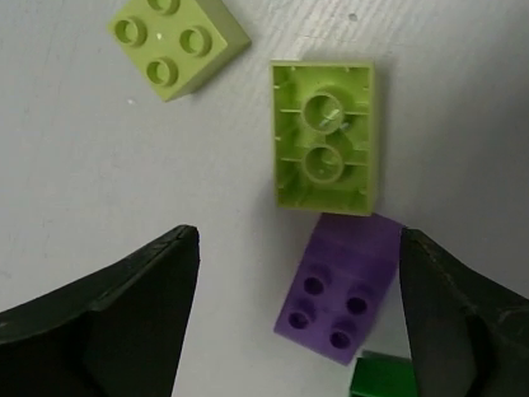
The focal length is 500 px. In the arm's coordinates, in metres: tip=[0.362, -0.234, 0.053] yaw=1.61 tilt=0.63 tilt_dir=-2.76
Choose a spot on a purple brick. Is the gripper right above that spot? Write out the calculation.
Purple brick: pixel (347, 266)
Where the gripper would land: (309, 220)
Error right in the image ≈ 0.011 m
Error up in the image ≈ -0.018 m
Image right, in the arm's axes = (cos(yaw), sin(yaw)) = (cos(1.61), sin(1.61)) = (-0.039, 0.999)
Image up, in the arm's axes = (-sin(yaw), cos(yaw)) = (-0.999, -0.039)
Move = error right × image right + error up × image up = 0.011 × (-0.039, 0.999) + (-0.018) × (-0.999, -0.039) = (0.018, 0.012) m
New position = tip + move = (0.362, -0.234) + (0.018, 0.012) = (0.380, -0.222) m
Length of the move = √(0.018² + 0.012²) = 0.022 m
Lined up (within 0.02 m)? 0.022 ≥ 0.02, so no
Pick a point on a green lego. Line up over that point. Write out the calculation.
Green lego: pixel (176, 29)
Where the gripper would land: (309, 220)
Error right in the image ≈ -0.044 m
Error up in the image ≈ 0.060 m
Image right, in the arm's axes = (cos(yaw), sin(yaw)) = (cos(1.61), sin(1.61)) = (-0.039, 0.999)
Image up, in the arm's axes = (-sin(yaw), cos(yaw)) = (-0.999, -0.039)
Move = error right × image right + error up × image up = -0.044 × (-0.039, 0.999) + 0.060 × (-0.999, -0.039) = (-0.058, -0.046) m
New position = tip + move = (0.362, -0.234) + (-0.058, -0.046) = (0.304, -0.280) m
Length of the move = √((-0.058)² + (-0.046)²) = 0.074 m
Lined up before moving (within 0.02 m)? 0.074 ≥ 0.02, so no
